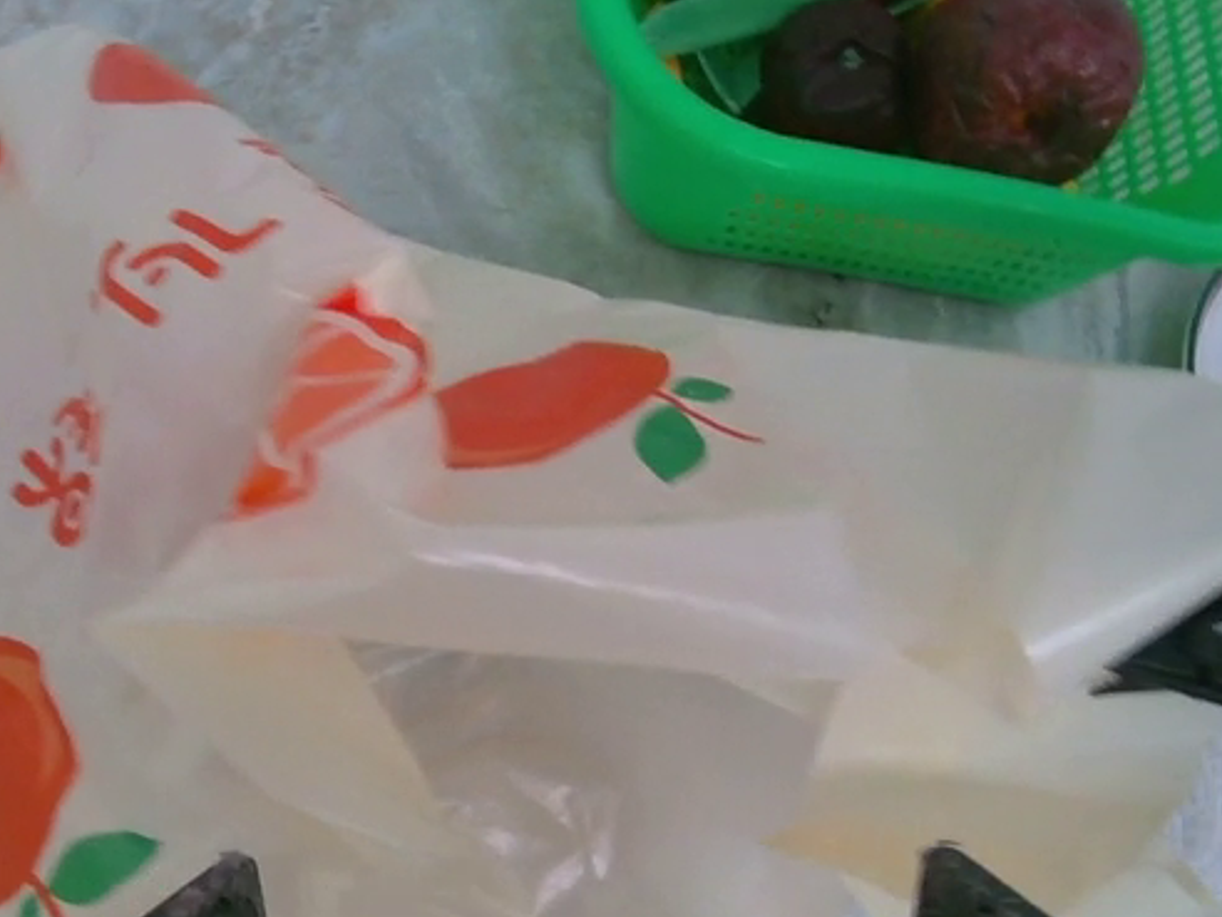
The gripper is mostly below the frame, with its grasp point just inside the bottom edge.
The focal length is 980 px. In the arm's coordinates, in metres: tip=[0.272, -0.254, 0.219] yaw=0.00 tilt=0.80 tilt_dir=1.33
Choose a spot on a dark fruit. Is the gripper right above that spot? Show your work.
Dark fruit: pixel (1027, 80)
Where the gripper would land: (412, 880)
Error right in the image ≈ 0.178 m
Error up in the image ≈ 0.246 m
Image right, in the arm's axes = (cos(yaw), sin(yaw)) = (cos(0.00), sin(0.00)) = (1.000, 0.000)
Image up, in the arm's axes = (-sin(yaw), cos(yaw)) = (0.000, 1.000)
Move = error right * image right + error up * image up = 0.178 * (1.000, 0.000) + 0.246 * (0.000, 1.000) = (0.178, 0.246) m
Goal = tip + move = (0.272, -0.254) + (0.178, 0.246) = (0.450, -0.008) m
Length of the move = sqrt(0.178^2 + 0.246^2) = 0.304 m
Lined up (within 0.02 m)? 0.304 >= 0.02, so no
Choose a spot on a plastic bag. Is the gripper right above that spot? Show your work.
Plastic bag: pixel (579, 629)
Where the gripper would land: (412, 880)
Error right in the image ≈ 0.006 m
Error up in the image ≈ 0.034 m
Image right, in the arm's axes = (cos(yaw), sin(yaw)) = (cos(0.00), sin(0.00)) = (1.000, 0.000)
Image up, in the arm's axes = (-sin(yaw), cos(yaw)) = (0.000, 1.000)
Move = error right * image right + error up * image up = 0.006 * (1.000, 0.000) + 0.034 * (0.000, 1.000) = (0.006, 0.034) m
Goal = tip + move = (0.272, -0.254) + (0.006, 0.034) = (0.278, -0.220) m
Length of the move = sqrt(0.006^2 + 0.034^2) = 0.035 m
Lined up (within 0.02 m)? 0.035 >= 0.02, so no
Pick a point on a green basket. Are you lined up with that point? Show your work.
Green basket: pixel (1213, 175)
Where the gripper would land: (412, 880)
Error right in the image ≈ 0.271 m
Error up in the image ≈ 0.243 m
Image right, in the arm's axes = (cos(yaw), sin(yaw)) = (cos(0.00), sin(0.00)) = (1.000, 0.000)
Image up, in the arm's axes = (-sin(yaw), cos(yaw)) = (0.000, 1.000)
Move = error right * image right + error up * image up = 0.271 * (1.000, 0.000) + 0.243 * (0.000, 1.000) = (0.271, 0.243) m
Goal = tip + move = (0.272, -0.254) + (0.271, 0.243) = (0.543, -0.011) m
Length of the move = sqrt(0.271^2 + 0.243^2) = 0.364 m
Lined up (within 0.02 m)? 0.364 >= 0.02, so no
